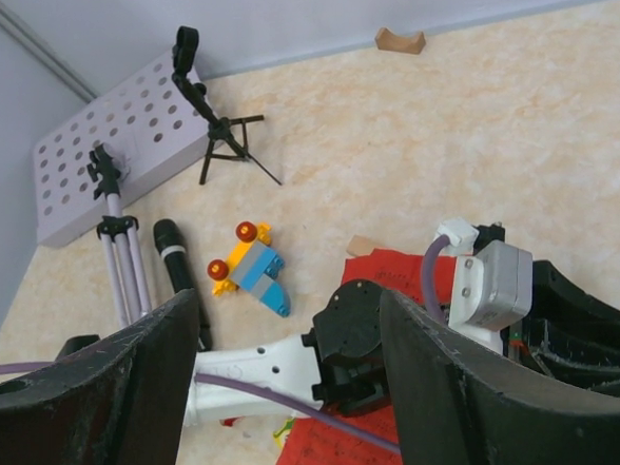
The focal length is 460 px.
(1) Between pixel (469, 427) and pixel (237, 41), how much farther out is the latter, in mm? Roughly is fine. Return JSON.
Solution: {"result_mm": 792}
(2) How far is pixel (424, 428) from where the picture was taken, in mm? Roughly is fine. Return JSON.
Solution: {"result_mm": 99}
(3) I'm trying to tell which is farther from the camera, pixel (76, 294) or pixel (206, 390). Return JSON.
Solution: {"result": "pixel (76, 294)"}
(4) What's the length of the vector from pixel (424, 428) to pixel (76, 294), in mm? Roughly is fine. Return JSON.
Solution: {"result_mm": 804}
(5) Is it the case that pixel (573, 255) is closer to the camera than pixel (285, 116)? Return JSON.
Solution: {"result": true}
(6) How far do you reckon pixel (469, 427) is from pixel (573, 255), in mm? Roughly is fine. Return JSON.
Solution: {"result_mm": 498}
